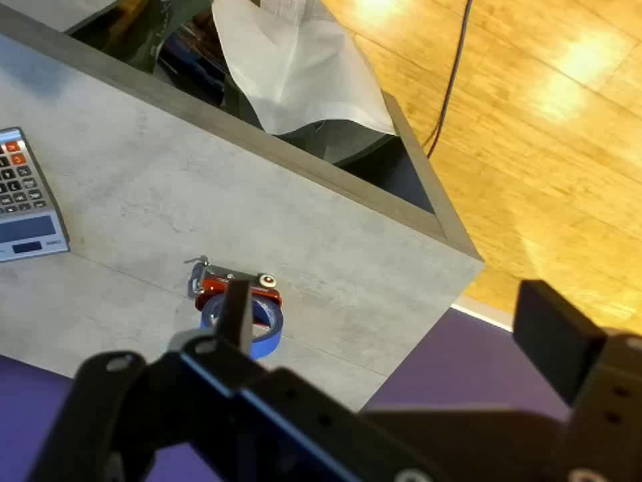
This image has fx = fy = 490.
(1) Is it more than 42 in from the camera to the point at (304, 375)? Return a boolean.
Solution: false
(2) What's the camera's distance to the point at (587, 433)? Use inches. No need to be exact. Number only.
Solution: 3
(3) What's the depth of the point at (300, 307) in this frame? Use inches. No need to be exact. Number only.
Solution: 26
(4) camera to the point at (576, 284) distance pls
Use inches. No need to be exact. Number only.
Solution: 65
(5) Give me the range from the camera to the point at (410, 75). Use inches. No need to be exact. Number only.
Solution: 50
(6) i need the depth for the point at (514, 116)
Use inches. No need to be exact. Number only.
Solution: 53
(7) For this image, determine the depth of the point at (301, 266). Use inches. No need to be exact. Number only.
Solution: 25
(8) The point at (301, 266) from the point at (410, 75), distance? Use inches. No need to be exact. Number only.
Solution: 33
